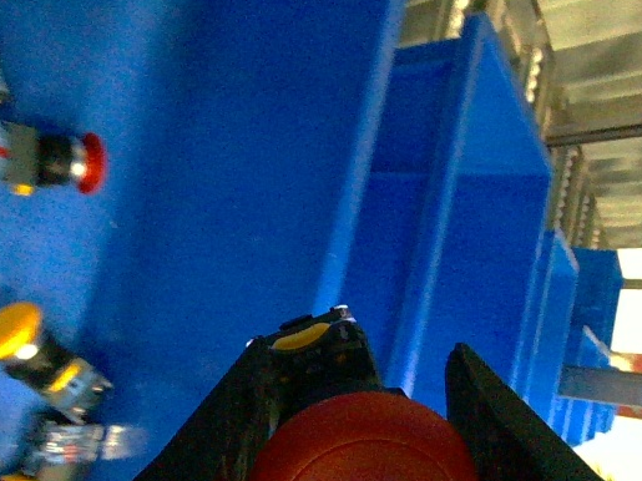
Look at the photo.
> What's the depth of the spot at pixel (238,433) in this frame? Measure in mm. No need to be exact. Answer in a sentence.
The distance from the camera to the spot at pixel (238,433) comes out to 70 millimeters.
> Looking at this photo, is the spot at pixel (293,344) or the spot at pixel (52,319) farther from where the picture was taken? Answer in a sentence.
Between the spot at pixel (52,319) and the spot at pixel (293,344), the one that lies farther from the camera is the spot at pixel (52,319).
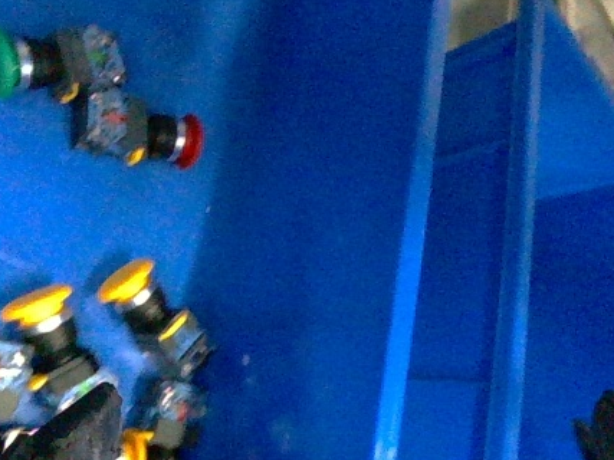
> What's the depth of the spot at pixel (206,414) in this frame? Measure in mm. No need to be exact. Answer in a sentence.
The distance from the camera to the spot at pixel (206,414) comes out to 354 millimeters.
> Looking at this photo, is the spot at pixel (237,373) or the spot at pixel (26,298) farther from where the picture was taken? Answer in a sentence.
Between the spot at pixel (26,298) and the spot at pixel (237,373), the one that lies farther from the camera is the spot at pixel (237,373).
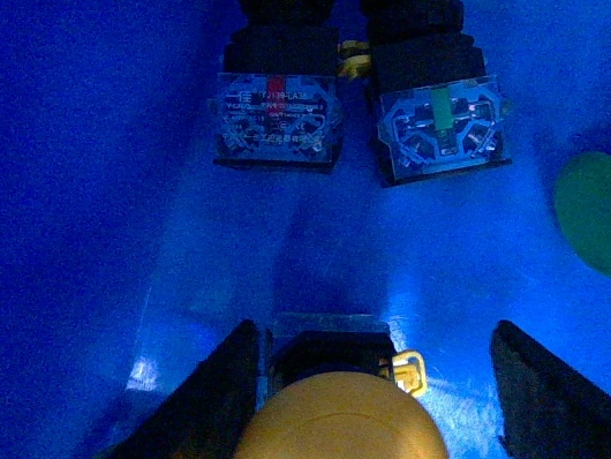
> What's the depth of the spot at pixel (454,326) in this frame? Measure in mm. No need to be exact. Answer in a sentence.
The distance from the camera to the spot at pixel (454,326) comes out to 145 millimeters.
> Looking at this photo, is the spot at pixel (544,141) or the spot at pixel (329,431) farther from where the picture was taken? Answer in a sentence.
Between the spot at pixel (329,431) and the spot at pixel (544,141), the one that lies farther from the camera is the spot at pixel (544,141).
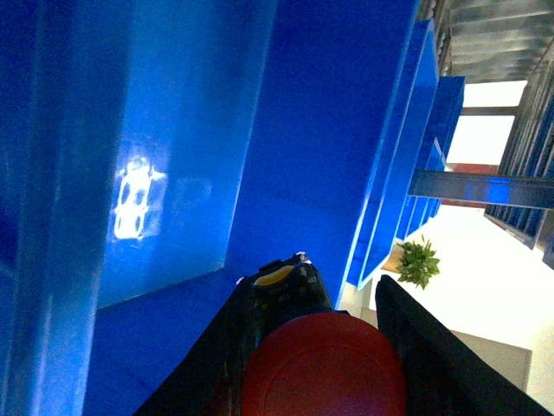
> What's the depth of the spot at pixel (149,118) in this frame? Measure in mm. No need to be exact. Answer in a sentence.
The distance from the camera to the spot at pixel (149,118) comes out to 303 millimeters.
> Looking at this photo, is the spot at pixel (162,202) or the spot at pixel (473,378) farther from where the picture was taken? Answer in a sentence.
Between the spot at pixel (473,378) and the spot at pixel (162,202), the one that lies farther from the camera is the spot at pixel (162,202).
